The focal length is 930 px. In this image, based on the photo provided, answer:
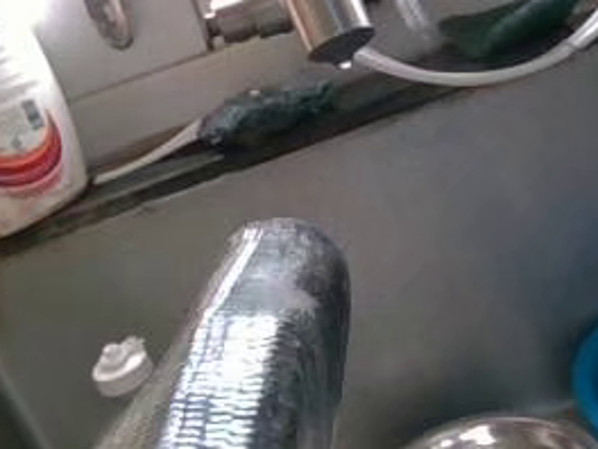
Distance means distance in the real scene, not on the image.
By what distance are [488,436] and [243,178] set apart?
0.628 ft

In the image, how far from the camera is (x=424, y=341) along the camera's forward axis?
0.527m

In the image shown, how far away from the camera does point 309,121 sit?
491 mm

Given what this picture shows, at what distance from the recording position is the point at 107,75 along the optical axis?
53.7 cm

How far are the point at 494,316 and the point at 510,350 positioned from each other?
2.6 cm

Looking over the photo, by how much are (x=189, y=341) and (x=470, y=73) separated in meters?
0.414

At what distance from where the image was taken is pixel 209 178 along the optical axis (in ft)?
1.603

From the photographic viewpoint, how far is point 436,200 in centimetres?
49.7

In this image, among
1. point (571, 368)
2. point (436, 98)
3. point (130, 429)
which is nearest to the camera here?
point (130, 429)

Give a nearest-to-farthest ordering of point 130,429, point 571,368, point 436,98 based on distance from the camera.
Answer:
point 130,429 < point 436,98 < point 571,368

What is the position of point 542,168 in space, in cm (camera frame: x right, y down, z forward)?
(13.7, -3.2, 49.4)

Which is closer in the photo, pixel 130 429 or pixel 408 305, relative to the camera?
pixel 130 429

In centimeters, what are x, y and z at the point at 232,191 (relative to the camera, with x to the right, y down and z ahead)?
(-3.5, -1.8, 49.0)

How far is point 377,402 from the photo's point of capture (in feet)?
1.767

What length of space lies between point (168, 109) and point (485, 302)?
0.218m

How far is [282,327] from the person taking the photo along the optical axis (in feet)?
0.240

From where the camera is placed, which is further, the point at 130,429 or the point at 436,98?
the point at 436,98

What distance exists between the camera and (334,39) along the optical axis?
0.274 metres

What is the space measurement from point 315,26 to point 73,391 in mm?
316

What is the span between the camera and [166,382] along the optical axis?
0.225 feet

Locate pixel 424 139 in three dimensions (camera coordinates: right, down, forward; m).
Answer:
(0.068, -0.046, 0.484)

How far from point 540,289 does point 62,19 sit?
0.314m

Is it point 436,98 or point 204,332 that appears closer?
point 204,332
